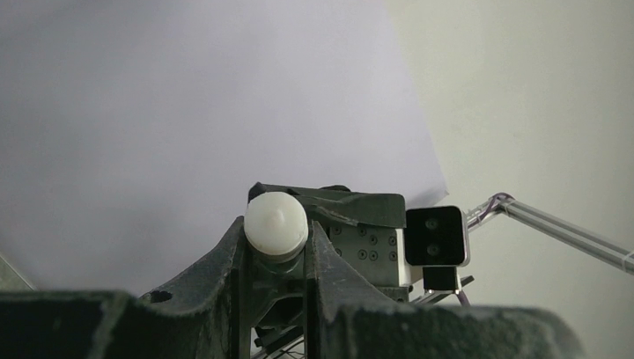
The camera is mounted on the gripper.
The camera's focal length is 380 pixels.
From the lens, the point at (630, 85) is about 45.5 inches away.
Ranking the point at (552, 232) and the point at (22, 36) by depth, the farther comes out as the point at (552, 232).
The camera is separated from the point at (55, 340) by 1.2 inches.
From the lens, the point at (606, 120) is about 45.9 inches away.
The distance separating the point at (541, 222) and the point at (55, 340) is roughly 36.6 inches.
